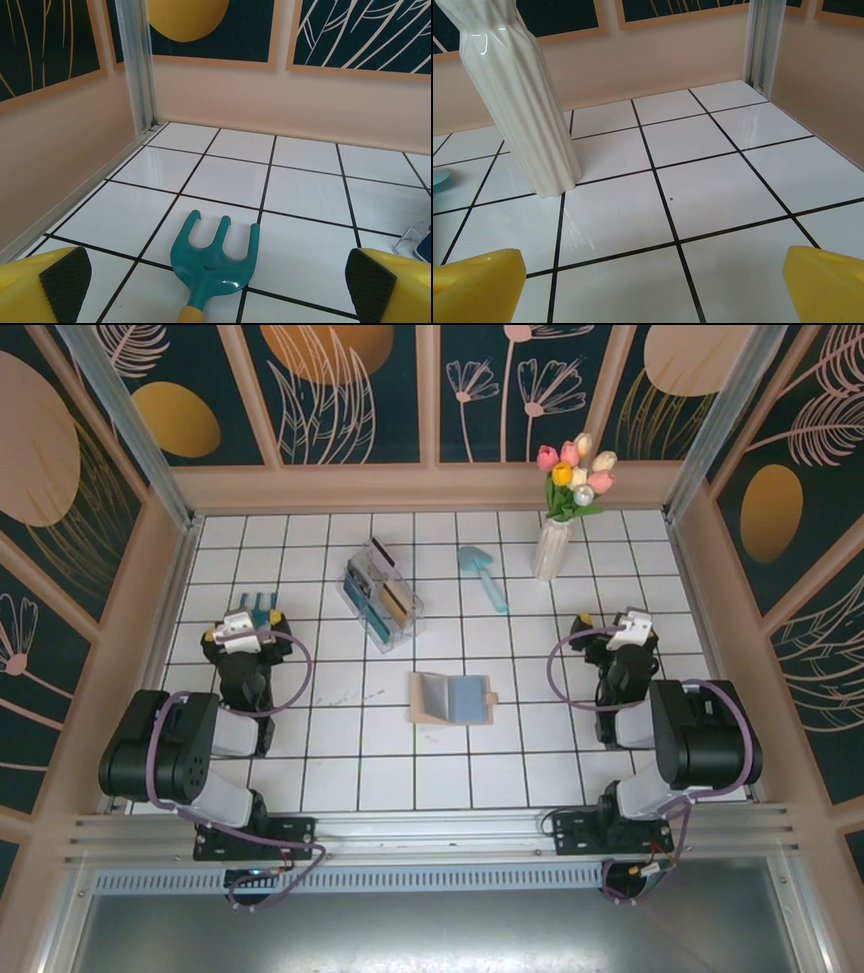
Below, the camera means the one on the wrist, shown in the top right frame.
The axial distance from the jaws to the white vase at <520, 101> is 14.6 centimeters.
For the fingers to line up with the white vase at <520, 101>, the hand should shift 10.6 centimeters to the left.
